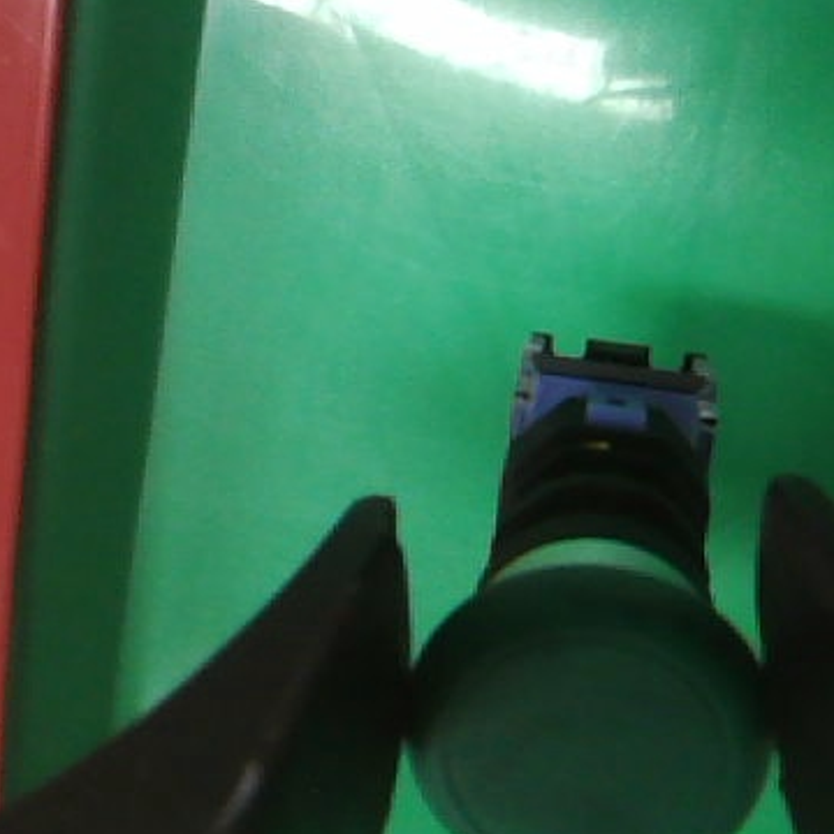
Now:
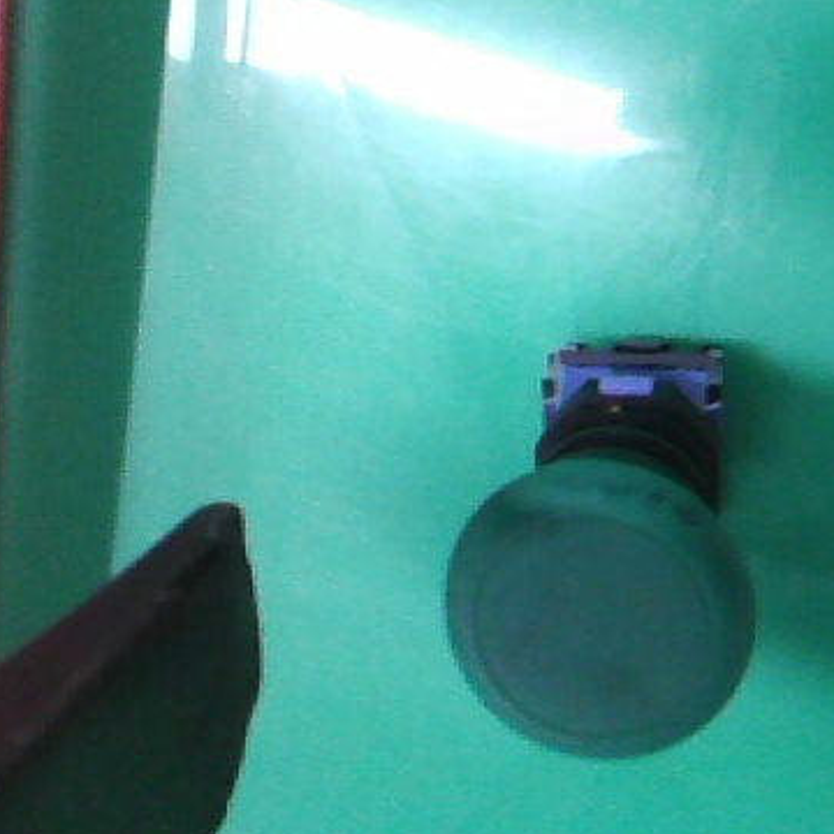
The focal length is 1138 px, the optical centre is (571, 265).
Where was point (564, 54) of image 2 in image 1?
[572, 36]
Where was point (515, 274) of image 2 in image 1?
[523, 236]
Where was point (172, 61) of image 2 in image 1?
[210, 31]
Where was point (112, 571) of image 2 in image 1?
[147, 500]
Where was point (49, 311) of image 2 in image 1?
[95, 262]
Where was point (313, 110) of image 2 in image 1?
[340, 82]
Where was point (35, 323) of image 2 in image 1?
[83, 273]
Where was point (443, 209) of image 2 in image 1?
[458, 176]
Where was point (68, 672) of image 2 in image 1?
on the gripper
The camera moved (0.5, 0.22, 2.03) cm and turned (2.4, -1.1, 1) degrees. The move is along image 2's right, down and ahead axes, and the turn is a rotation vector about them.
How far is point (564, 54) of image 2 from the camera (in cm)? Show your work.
In image 1: (572, 36)
Lens distortion: small
Corrected for the turn = (572, 36) rotated by (-2.4, 1.1, -1) degrees = (590, 85)
Parallax in y = 85 - 54 = 31 px
Pixels from centre = 85 - 265 = -180 px
Depth = (focal length · move down - pixels from centre · move ahead) / parallax = (1138 · 0.22 - (-180) · 2.03) / 31 = (250.36 - (-365.4)) / 31 = 615.76 / 31 = 19.9 cm
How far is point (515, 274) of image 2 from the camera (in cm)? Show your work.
In image 1: (523, 236)
Lens distortion: small
Corrected for the turn = (523, 236) rotated by (-2.4, 1.1, -1) degrees = (545, 284)
Parallax in x = 545 - 515 = 30 px
Pixels from centre = 545 - 571 = -26 px
Depth = (focal length · move right - pixels from centre · move ahead) / parallax = (1138 · 0.5 - (-26) · 2.03) / 30 = (569 - (-52.78)) / 30 = 621.78 / 30 = 20.7 cm
